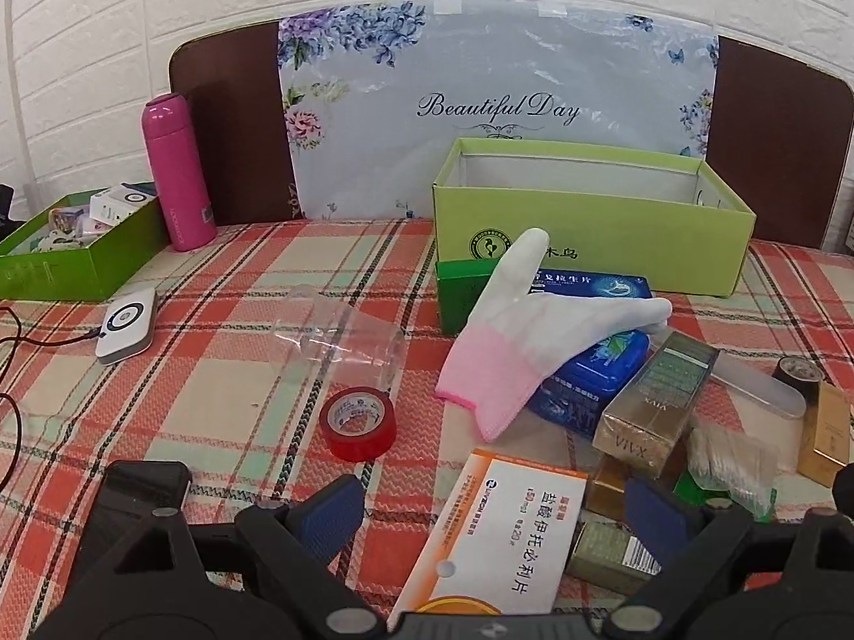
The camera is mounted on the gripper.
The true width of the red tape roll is 4.4 cm.
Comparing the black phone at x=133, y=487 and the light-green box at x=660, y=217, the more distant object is the light-green box.
